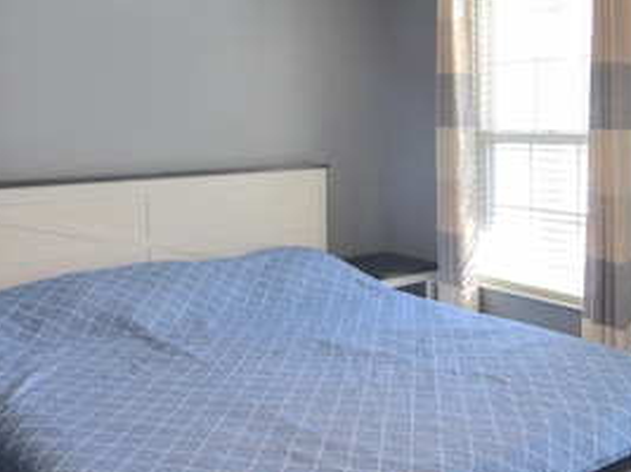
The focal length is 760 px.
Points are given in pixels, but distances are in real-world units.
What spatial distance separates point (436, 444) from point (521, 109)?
218 centimetres

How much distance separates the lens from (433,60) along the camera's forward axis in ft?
13.2

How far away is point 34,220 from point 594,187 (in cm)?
232

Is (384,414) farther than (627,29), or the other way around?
(627,29)

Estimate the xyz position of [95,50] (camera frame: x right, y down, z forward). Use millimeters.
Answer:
(-995, -841, 3345)

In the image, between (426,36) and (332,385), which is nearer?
(332,385)

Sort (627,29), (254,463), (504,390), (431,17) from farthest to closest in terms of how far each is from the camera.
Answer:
(431,17) → (627,29) → (504,390) → (254,463)

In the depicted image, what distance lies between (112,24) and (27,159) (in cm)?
72

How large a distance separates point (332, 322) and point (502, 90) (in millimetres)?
1547

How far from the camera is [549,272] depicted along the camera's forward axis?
367cm

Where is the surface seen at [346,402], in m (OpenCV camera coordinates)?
(0.08, 0.47, 2.26)

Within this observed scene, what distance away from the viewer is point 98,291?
2998mm

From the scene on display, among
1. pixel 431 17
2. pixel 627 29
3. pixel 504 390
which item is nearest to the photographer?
pixel 504 390

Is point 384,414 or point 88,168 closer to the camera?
point 384,414

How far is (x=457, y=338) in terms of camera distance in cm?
278

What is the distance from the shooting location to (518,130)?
3719 mm

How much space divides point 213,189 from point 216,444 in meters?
1.81

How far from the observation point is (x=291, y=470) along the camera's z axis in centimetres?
184

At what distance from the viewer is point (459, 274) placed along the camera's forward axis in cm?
388

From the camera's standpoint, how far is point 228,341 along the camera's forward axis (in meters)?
2.84

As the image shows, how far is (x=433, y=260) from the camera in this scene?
417 centimetres

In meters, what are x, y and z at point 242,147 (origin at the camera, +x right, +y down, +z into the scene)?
(-0.37, -0.46, 3.84)

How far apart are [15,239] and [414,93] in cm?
221
